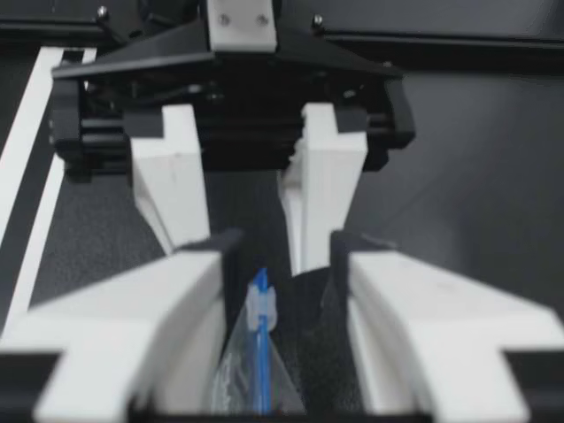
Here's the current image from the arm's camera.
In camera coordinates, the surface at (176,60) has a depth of 18.0 centimeters.
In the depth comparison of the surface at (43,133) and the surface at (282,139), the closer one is the surface at (282,139).
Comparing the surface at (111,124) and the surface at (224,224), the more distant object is the surface at (224,224).
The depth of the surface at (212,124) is 20.1 centimeters.
